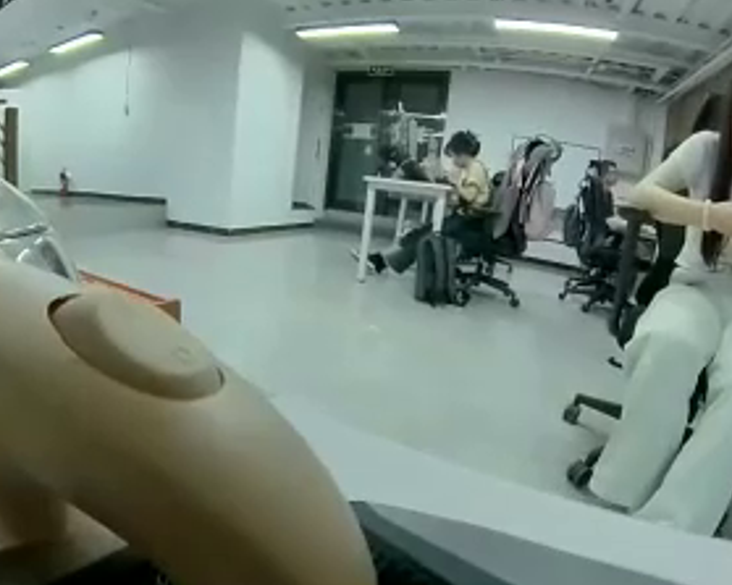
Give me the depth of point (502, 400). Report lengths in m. 1.49
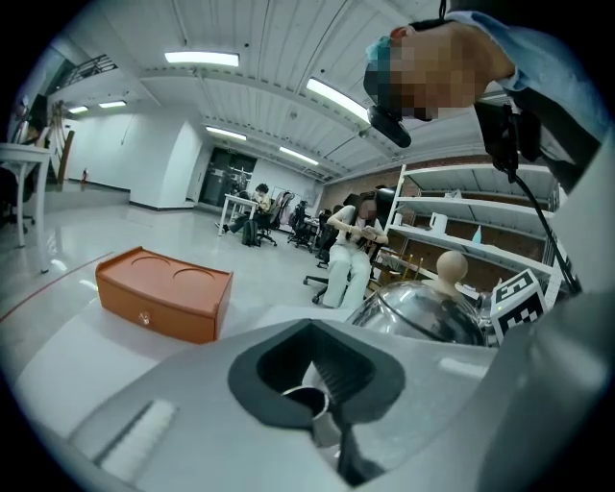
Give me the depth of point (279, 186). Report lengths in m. 4.56
